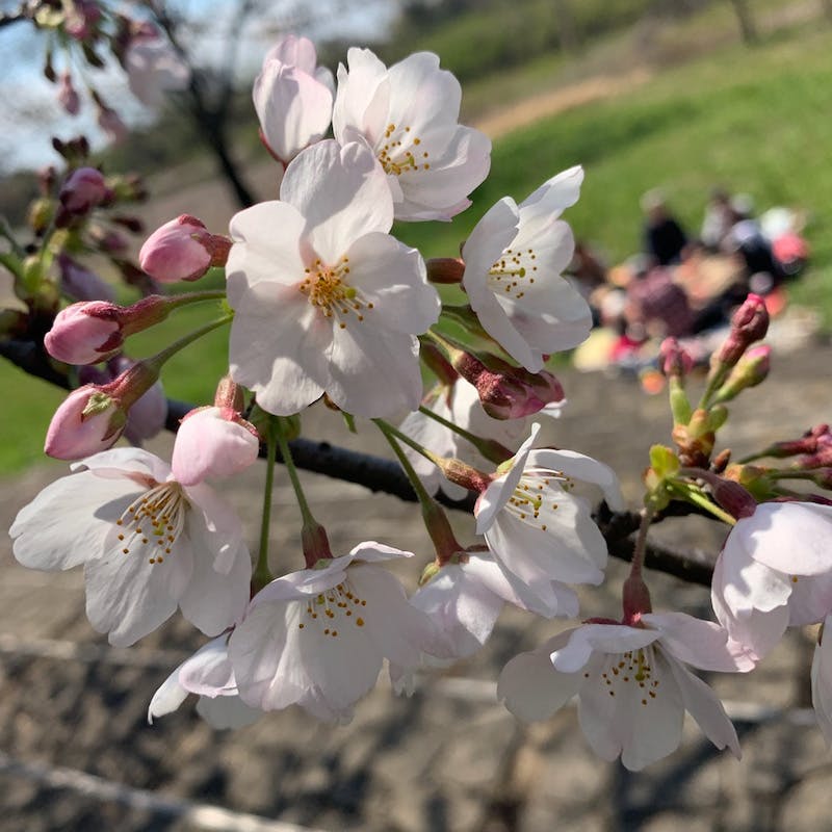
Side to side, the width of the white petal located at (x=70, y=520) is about 0.5 inches.
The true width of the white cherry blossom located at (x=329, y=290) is 1.3 inches.
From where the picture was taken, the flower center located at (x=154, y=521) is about 7.1 inches away.
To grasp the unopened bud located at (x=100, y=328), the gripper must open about 0.3 inches.
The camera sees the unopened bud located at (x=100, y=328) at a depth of 6.4 inches.
